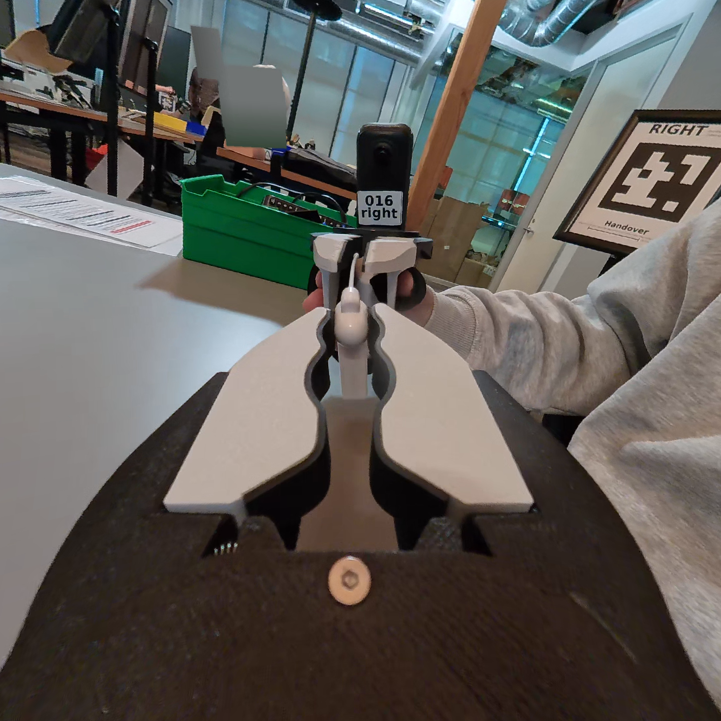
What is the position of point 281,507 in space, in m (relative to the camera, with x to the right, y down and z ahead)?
(-0.015, 0.028, 0.070)

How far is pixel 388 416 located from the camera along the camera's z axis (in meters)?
0.082

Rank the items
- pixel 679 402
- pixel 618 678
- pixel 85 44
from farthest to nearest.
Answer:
1. pixel 85 44
2. pixel 679 402
3. pixel 618 678

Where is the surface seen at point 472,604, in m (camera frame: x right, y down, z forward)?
(0.015, 0.032, 0.050)

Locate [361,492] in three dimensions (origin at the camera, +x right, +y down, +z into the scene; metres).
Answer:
(0.001, 0.084, 0.240)

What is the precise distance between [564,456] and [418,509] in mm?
31

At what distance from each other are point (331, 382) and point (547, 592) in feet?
0.961

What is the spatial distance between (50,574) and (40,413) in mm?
211

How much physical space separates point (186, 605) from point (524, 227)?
170.37 inches

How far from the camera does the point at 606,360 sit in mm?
361

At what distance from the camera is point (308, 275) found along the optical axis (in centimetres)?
52.1

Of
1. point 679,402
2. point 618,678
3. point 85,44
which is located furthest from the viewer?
point 85,44

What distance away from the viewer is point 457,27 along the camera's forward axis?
330.5 cm

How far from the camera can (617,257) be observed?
0.740 meters

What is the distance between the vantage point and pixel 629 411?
11.54 inches

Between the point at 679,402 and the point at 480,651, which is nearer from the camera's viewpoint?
the point at 480,651

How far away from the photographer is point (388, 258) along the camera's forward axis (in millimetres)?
199

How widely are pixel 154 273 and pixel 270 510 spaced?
1.466 feet

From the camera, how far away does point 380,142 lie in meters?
0.274

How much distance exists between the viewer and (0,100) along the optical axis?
166.5cm

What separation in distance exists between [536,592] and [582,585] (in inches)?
0.40

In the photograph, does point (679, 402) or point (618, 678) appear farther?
point (679, 402)
